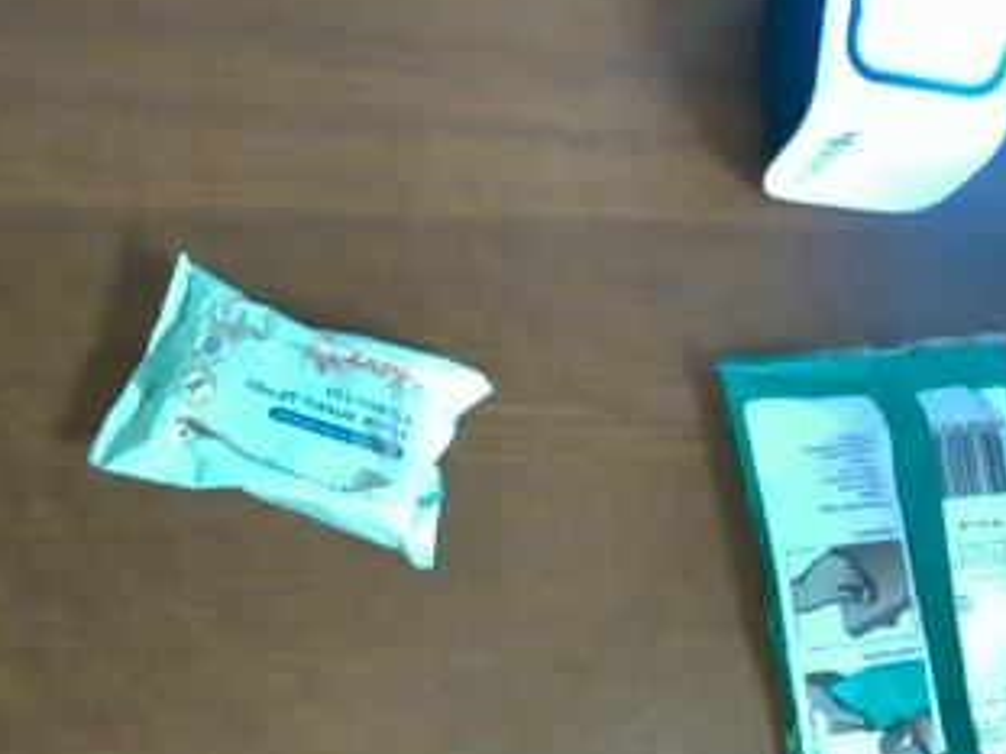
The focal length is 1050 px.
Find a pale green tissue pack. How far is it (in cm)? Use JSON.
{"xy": [279, 409], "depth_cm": 36.8}
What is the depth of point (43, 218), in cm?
40.6
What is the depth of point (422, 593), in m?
0.403
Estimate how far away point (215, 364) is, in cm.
36.9
